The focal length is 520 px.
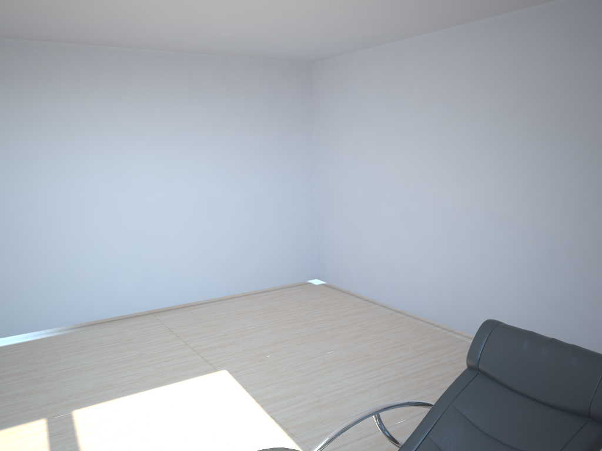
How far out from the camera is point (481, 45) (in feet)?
15.1

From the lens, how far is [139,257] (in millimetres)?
5856

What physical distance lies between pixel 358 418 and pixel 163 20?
140 inches

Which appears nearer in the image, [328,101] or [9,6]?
[9,6]

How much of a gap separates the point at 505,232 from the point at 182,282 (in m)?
3.62

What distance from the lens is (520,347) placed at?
8.22 feet

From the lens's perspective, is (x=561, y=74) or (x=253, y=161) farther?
(x=253, y=161)

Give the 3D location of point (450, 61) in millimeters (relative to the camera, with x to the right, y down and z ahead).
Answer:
(1404, -1548, 4910)

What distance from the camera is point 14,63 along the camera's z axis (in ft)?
16.4

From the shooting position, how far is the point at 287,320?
5.65 m

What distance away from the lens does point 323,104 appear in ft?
21.9

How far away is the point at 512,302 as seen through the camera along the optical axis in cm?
460

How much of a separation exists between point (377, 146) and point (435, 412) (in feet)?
12.6

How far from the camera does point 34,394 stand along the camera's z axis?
4.08m

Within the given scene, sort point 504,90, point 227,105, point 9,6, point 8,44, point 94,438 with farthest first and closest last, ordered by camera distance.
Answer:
point 227,105 > point 8,44 > point 504,90 > point 9,6 > point 94,438

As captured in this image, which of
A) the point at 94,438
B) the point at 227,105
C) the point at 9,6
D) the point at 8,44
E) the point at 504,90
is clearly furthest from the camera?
the point at 227,105

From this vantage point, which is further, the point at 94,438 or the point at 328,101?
the point at 328,101

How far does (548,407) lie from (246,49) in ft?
15.4

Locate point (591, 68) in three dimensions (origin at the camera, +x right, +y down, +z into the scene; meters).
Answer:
(2.13, -1.16, 3.83)

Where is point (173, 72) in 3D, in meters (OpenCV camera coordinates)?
(-1.43, -1.71, 5.82)

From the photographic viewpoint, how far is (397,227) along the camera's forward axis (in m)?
5.74

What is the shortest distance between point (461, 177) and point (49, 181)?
408 centimetres

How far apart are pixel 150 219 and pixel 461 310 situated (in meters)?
3.47
